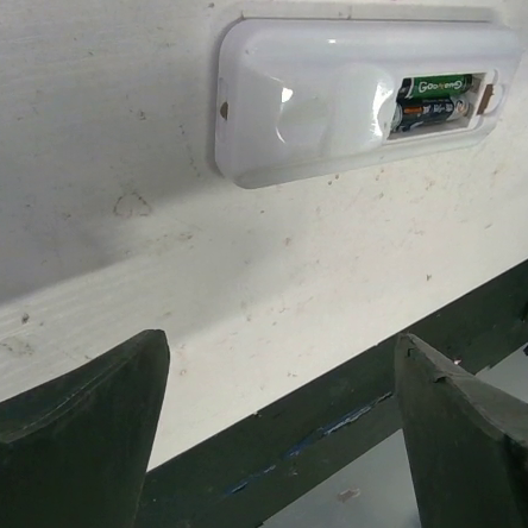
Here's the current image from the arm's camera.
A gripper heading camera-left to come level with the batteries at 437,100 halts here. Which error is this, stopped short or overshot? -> overshot
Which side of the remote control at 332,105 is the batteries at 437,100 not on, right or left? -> left
